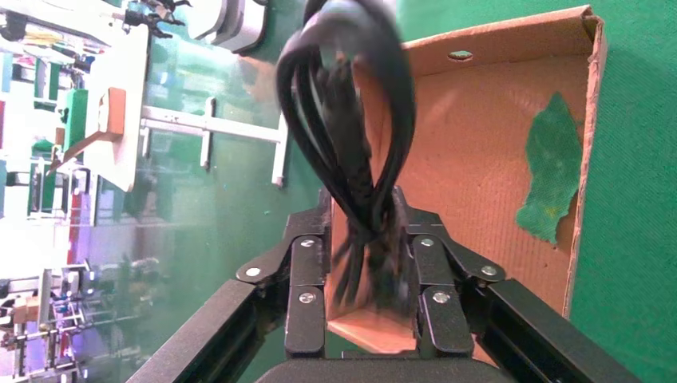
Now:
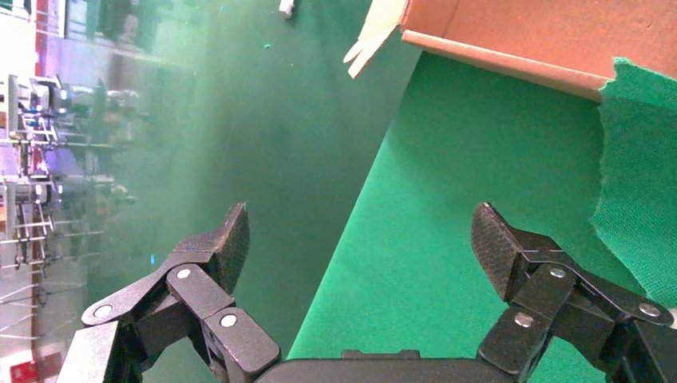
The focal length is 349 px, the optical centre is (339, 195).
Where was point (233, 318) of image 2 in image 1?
on the gripper
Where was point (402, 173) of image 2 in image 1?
out of view
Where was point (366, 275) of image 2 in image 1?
out of view
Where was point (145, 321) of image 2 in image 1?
on the gripper
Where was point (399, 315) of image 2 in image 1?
out of view
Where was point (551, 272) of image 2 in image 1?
on the gripper
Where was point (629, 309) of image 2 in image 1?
on the gripper
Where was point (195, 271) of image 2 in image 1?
on the gripper
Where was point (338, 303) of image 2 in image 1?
out of view
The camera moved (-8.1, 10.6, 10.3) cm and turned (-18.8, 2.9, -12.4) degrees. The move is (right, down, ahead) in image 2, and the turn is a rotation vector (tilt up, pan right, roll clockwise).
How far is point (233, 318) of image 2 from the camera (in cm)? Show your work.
In image 1: it moves with the camera, so can't triangulate
Depth ≈ 8.7 cm
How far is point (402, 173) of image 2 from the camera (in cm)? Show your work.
In image 1: out of view, so can't triangulate
Depth ≈ 30.5 cm
